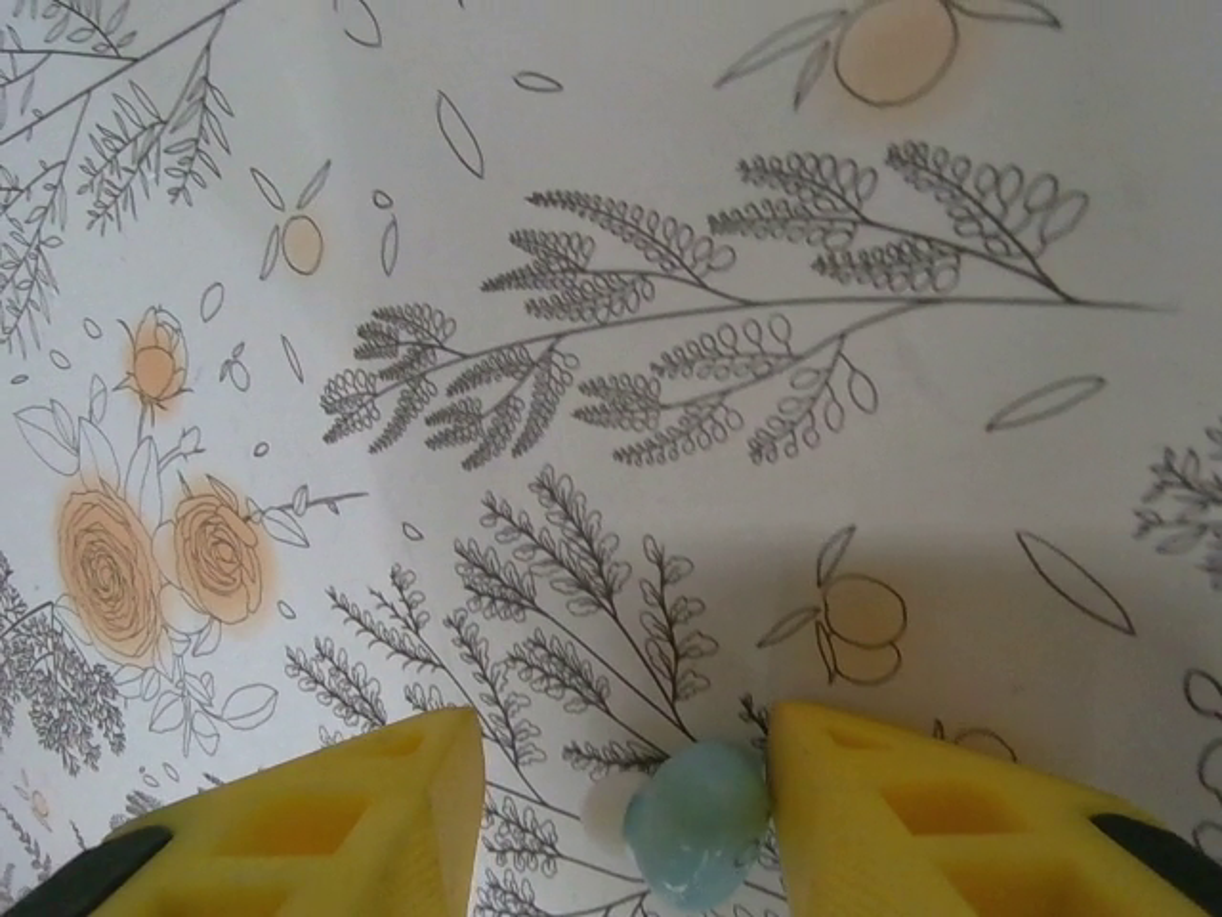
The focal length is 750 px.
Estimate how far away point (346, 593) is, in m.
0.128
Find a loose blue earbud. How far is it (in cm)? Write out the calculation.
Location: (699, 818)
Edges: (655, 774), (749, 868)
Size in pixels = sqrt((749 - 655)^2 + (868 - 774)^2) = 133 px
Real size ≈ 1.6 cm
Depth = focal length * real size / size in pixels = 750 * 1.6 / 133 = 9.0 cm
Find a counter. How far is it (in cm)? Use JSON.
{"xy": [573, 191], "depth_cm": 9.4}
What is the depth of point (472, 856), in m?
0.087
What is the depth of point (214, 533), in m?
0.143
